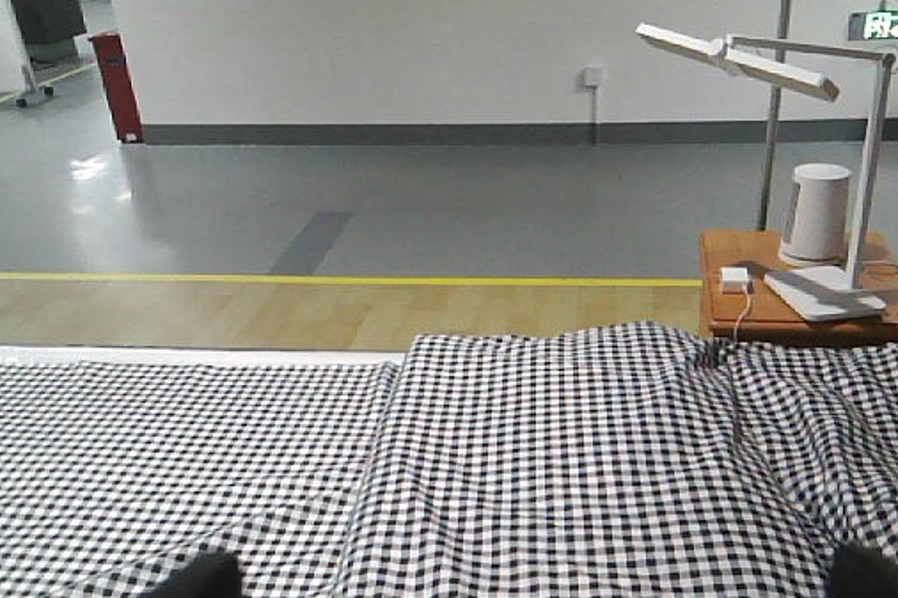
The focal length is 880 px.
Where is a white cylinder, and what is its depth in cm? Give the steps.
Position in the image: (822, 213)
Edges: (811, 261), (820, 163)
Span in the image = √((820 − 811)² + (261 − 163)²) = 98 px
Physical span ≈ 19.7 cm
Depth = focal length × physical span ÷ span in the image = 880 × 19.7 ÷ 98 = 176.9 cm
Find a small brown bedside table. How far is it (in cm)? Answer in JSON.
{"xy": [776, 313], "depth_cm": 165.2}
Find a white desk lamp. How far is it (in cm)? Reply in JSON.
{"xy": [765, 66], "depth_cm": 133.6}
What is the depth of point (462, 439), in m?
1.18
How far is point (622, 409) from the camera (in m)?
1.19
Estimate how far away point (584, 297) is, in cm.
300.4
